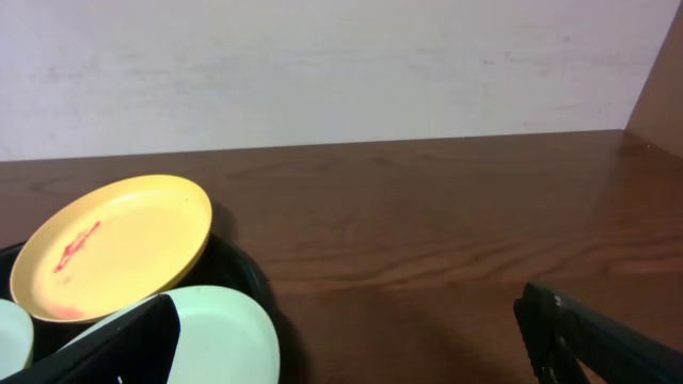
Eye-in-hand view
Q: For this image, determine the depth of the spot at pixel (x=393, y=297).
A: From where the picture was taken, the spot at pixel (x=393, y=297) is about 31.6 cm away.
Q: distance from camera to the spot at pixel (x=414, y=90)?
A: The estimated depth of the spot at pixel (x=414, y=90) from the camera is 57.9 cm.
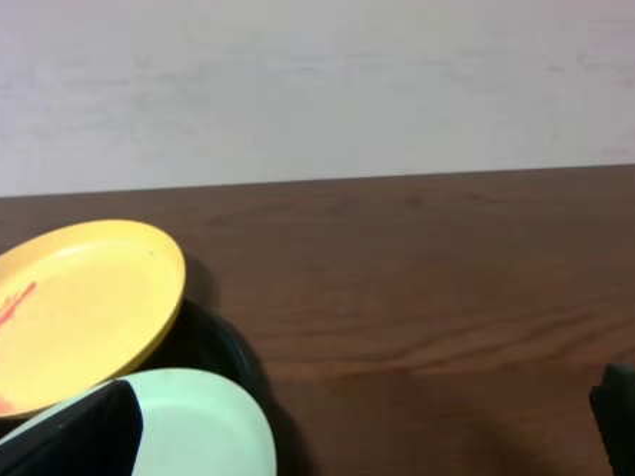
Q: For this image, determine the depth of the spot at pixel (x=479, y=469).
A: From where the picture was taken, the spot at pixel (x=479, y=469) is about 25.4 cm away.
Q: distance from camera to the spot at pixel (x=557, y=17)?
A: The estimated depth of the spot at pixel (x=557, y=17) from the camera is 51.2 cm.
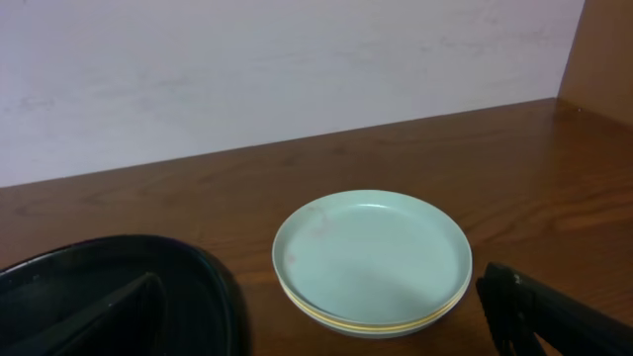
Q: For this image, determine the depth of the spot at pixel (x=423, y=134).
A: From where the picture was taken, the spot at pixel (x=423, y=134) is about 57.2 cm away.
Q: distance from camera to the spot at pixel (x=445, y=264)?
A: The estimated depth of the spot at pixel (x=445, y=264) from the camera is 30.8 cm.
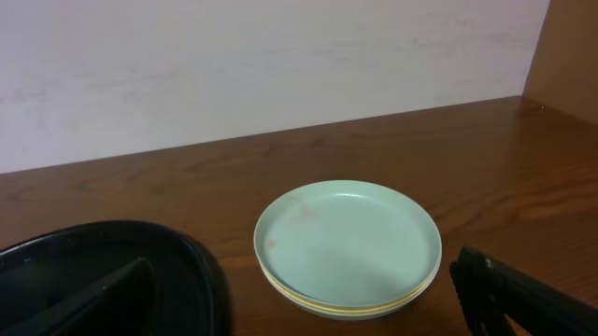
Q: For this image, determine the depth of the spot at pixel (x=144, y=240).
A: From where the picture was taken, the spot at pixel (x=144, y=240) is about 35.7 cm away.
Q: distance from camera to the spot at pixel (x=333, y=156)?
A: The estimated depth of the spot at pixel (x=333, y=156) from the camera is 51.0 cm.
